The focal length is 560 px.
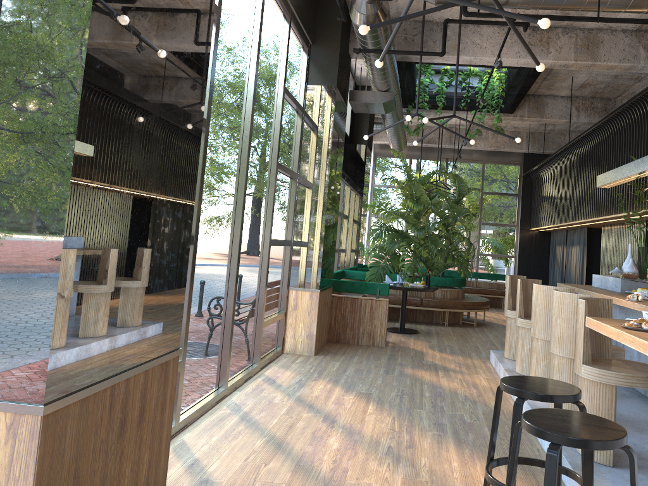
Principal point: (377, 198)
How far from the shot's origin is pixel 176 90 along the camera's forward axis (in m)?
2.59

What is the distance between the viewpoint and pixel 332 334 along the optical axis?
25.2 feet

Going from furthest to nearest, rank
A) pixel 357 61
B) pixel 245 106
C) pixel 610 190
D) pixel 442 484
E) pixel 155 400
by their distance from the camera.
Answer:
pixel 357 61, pixel 610 190, pixel 245 106, pixel 442 484, pixel 155 400

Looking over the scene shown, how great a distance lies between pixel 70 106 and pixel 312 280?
16.5 feet

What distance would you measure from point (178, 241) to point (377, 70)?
15.4 feet

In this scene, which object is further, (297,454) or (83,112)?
(297,454)

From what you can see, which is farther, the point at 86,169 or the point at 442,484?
the point at 442,484

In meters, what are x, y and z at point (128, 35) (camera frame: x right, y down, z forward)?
(-0.96, -0.62, 2.15)

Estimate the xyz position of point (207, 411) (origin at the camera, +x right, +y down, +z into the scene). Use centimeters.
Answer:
(-130, 164, 432)

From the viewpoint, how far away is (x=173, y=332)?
2.74 meters

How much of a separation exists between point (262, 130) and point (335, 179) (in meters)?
2.02

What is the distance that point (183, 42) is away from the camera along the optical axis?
262 centimetres

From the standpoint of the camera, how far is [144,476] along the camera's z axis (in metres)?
2.53

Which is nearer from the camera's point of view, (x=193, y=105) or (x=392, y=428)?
(x=193, y=105)

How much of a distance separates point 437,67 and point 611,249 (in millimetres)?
4691

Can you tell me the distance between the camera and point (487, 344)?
843cm

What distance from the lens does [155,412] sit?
8.52 feet

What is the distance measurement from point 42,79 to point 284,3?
4128mm

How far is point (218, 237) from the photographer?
14.7 ft

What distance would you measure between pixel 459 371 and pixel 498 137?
872cm

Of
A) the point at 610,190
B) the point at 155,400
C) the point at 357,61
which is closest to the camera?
the point at 155,400

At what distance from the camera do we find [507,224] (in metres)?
14.7

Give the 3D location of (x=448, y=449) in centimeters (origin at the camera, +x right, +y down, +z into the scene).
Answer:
(50, 174, 388)
